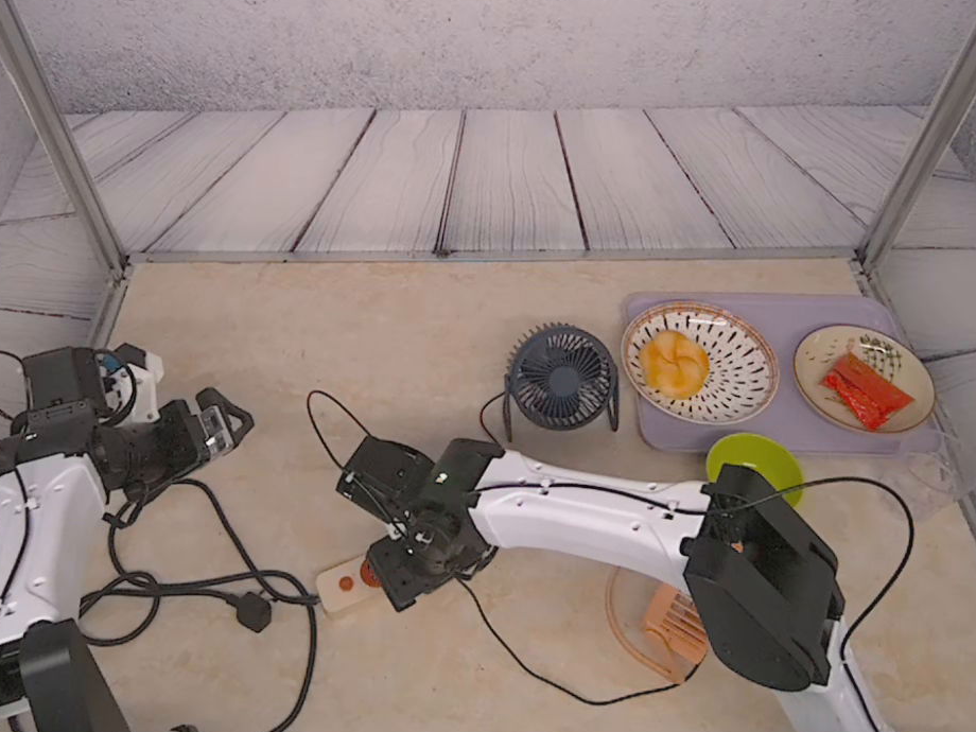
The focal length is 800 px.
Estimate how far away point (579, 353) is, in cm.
97.0
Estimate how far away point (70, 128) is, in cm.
109.4
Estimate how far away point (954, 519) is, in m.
0.943
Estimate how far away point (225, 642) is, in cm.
86.8
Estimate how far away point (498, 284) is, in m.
1.212
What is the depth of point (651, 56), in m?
1.021
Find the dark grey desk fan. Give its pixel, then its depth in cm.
(581, 354), 97.0 cm
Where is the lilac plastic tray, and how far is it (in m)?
(789, 319), 1.120 m
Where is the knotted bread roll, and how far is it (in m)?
(675, 365), 1.049 m
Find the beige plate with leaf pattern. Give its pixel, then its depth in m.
(866, 378), 1.060 m
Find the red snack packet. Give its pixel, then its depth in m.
(851, 383), 1.042 m
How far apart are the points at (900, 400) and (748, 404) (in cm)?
19.4
